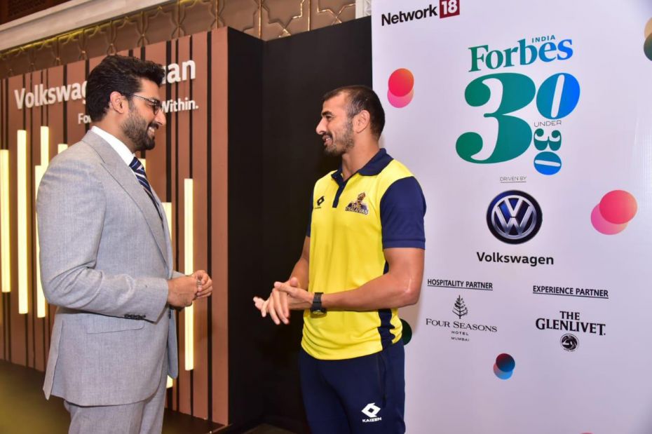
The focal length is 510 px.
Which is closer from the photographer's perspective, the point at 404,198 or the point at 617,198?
the point at 404,198

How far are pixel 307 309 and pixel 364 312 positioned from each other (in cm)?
21

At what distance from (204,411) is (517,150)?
2231 mm

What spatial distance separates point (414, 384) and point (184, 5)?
312 centimetres

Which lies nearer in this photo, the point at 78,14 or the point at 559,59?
the point at 559,59

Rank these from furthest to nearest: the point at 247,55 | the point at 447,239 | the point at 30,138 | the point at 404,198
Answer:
1. the point at 30,138
2. the point at 247,55
3. the point at 447,239
4. the point at 404,198

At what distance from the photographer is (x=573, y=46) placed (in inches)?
80.6

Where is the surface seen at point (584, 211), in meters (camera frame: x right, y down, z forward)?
(1.04, -0.02, 2.05)

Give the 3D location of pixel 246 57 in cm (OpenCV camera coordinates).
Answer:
(-47, -94, 298)

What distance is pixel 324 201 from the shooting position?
1924mm

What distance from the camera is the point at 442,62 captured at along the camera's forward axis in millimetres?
2359

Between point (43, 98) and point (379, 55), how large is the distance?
2624 millimetres

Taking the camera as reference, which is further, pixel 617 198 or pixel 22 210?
pixel 22 210

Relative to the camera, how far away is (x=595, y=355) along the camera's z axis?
2029 mm

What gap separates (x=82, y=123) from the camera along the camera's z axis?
349 cm

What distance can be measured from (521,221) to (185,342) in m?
1.99

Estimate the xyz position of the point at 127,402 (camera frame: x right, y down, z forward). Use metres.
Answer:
(-0.61, 0.57, 1.56)

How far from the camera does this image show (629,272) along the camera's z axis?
6.43 ft

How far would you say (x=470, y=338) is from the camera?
231 centimetres

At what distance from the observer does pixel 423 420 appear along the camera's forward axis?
7.99ft

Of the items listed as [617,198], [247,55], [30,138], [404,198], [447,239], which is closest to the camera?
[404,198]

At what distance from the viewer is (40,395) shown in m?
3.38

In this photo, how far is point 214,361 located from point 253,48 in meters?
1.85
